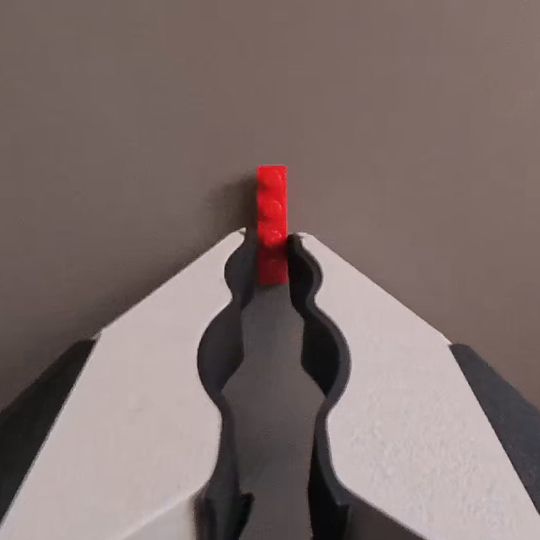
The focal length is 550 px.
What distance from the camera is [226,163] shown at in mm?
158

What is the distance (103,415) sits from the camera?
0.265ft

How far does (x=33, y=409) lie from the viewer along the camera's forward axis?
82 mm

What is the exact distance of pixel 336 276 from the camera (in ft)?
0.378

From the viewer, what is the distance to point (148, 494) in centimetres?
6.9

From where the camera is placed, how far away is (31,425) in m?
0.079

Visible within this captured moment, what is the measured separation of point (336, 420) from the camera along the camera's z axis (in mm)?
80
